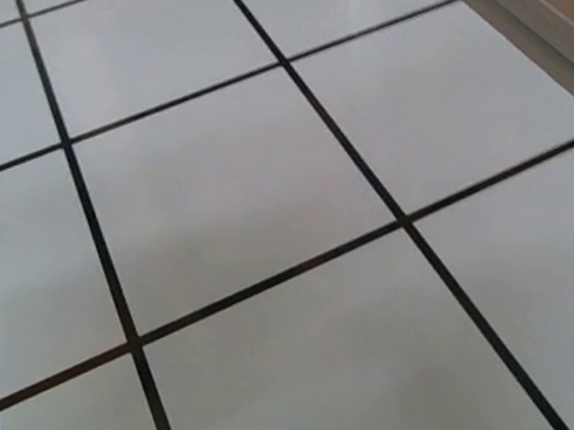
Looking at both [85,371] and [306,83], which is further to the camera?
[306,83]

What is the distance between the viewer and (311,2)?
317mm

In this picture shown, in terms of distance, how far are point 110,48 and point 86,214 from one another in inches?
3.88

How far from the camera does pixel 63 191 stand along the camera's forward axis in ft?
0.836

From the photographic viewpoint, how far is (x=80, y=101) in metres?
0.285

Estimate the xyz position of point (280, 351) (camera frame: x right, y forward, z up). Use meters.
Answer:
(-0.002, 0.208, -0.042)

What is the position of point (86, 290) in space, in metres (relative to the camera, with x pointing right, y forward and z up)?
(-0.068, 0.227, -0.025)

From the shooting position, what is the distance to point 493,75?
27.6cm

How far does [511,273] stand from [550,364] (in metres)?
0.032

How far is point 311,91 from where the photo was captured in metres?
0.278

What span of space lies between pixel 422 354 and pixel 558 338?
0.138 ft

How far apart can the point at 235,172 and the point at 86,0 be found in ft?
0.491

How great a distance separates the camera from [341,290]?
0.719 ft

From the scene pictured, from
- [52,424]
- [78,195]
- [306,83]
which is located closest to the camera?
[52,424]

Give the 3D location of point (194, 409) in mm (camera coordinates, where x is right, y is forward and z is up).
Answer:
(-27, 199, -57)

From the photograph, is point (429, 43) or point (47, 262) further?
point (429, 43)

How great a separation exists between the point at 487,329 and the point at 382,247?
0.144ft

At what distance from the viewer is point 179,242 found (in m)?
0.236

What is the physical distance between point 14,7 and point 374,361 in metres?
0.262

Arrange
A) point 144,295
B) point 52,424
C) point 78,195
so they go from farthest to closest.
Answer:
1. point 78,195
2. point 144,295
3. point 52,424

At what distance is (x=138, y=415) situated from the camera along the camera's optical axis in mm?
199

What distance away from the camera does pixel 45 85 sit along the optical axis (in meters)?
0.293

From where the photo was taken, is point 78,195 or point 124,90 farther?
point 124,90
